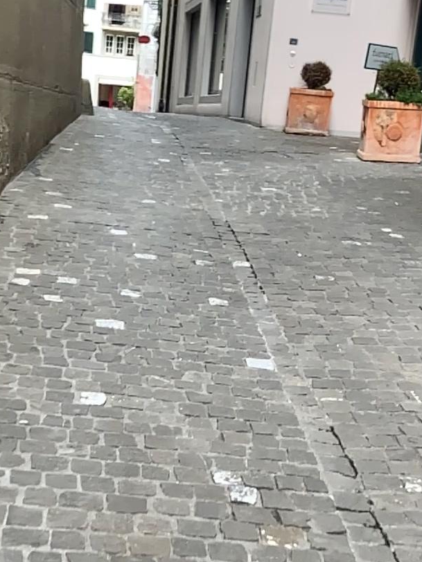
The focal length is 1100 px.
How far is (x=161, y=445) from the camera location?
329 cm

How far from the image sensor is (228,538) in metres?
2.77

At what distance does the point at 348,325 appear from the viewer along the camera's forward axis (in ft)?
15.6

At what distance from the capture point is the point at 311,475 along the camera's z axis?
10.6ft

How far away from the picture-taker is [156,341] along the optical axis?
428 cm

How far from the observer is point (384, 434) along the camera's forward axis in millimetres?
3584

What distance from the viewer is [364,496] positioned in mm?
3115
